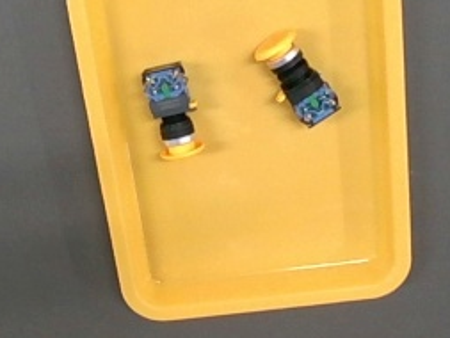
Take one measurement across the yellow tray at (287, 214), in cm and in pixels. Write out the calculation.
Physical size ≈ 26.4 cm
Edge pixels: (93, 143), (403, 103)
Apparent size = √((403 − 93)² + (143 − 103)²) = 313 px
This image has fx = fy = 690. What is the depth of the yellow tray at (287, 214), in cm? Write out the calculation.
Distance = focal length × physical size / apparent size = 690 × 26.4 / 313 = 58.2 cm
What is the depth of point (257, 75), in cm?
59.5
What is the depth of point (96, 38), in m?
0.567
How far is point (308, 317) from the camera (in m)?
0.668
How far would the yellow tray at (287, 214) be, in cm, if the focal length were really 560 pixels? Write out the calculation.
Distance = focal length × physical size / apparent size = 560 × 26.4 / 313 = 47.2 cm
